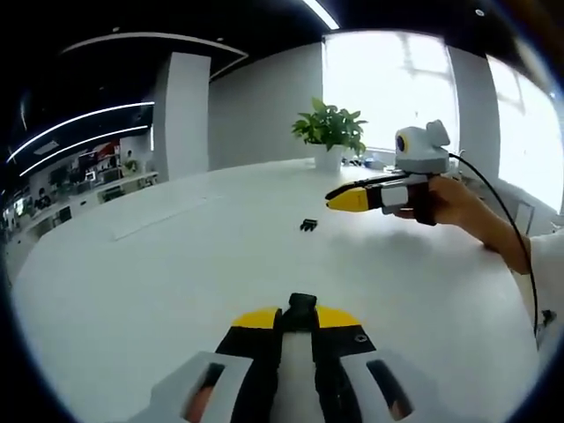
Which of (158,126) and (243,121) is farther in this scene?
(243,121)

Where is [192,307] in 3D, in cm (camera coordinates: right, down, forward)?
(-8.2, 7.3, 13.0)

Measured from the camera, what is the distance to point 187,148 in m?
2.212

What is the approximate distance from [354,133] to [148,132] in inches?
200.03

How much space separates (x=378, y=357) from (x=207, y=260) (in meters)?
0.191

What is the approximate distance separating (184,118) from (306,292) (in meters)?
2.838

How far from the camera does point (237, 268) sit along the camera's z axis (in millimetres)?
182

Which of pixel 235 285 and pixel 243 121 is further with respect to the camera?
pixel 243 121

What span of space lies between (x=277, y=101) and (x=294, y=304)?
2.878 meters

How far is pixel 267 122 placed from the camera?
255.7cm

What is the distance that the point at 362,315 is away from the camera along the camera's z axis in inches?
4.88

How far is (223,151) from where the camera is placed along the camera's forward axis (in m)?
3.285

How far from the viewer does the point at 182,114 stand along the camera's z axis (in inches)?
78.42

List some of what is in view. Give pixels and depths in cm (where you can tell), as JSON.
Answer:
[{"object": "potted plant", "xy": [330, 137], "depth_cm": 78.4}, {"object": "cable", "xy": [512, 226]}, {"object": "white table", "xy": [159, 264], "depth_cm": 17.8}]

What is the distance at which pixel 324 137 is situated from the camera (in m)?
0.788

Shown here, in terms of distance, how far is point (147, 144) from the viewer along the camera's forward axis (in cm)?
343.2

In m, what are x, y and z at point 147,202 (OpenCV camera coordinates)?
(-0.414, -0.053, 0.426)

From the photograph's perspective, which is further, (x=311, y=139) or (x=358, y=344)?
(x=311, y=139)
